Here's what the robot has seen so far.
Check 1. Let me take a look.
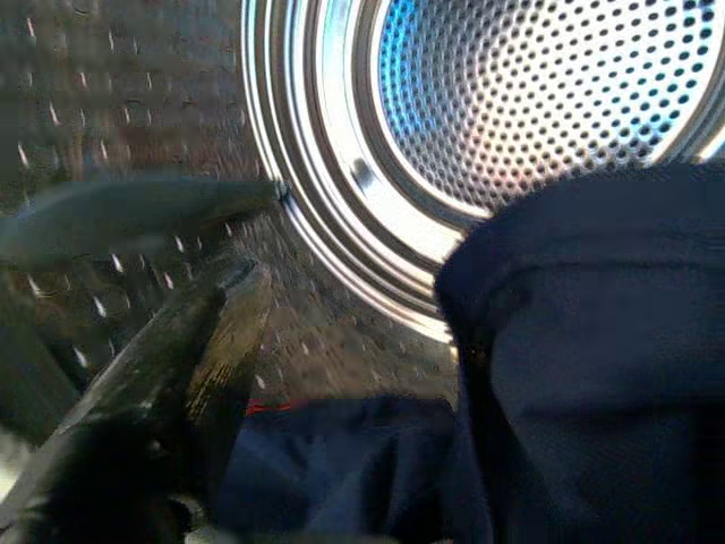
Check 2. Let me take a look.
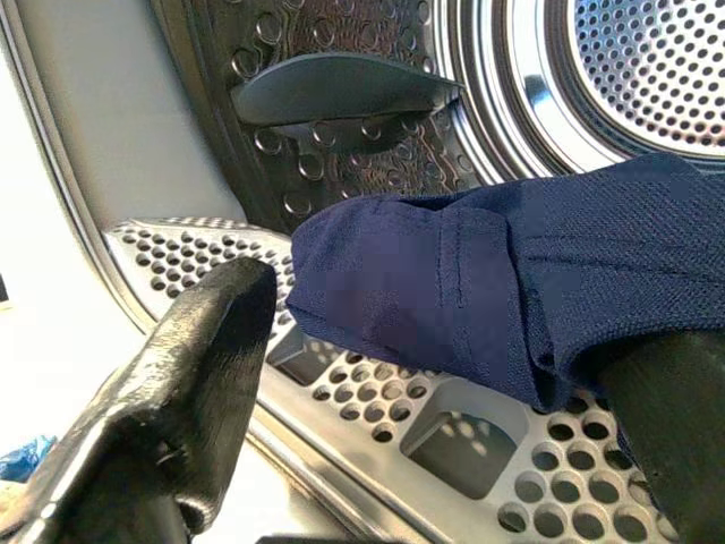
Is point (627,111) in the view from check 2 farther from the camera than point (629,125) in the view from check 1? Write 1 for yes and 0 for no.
1
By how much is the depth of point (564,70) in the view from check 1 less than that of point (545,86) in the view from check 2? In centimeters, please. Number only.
7.8
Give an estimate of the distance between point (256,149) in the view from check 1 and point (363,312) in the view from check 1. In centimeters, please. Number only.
24.4
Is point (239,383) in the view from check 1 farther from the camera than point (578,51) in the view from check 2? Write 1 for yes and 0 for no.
0
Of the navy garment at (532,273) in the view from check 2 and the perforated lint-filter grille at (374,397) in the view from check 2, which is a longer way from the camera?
perforated lint-filter grille
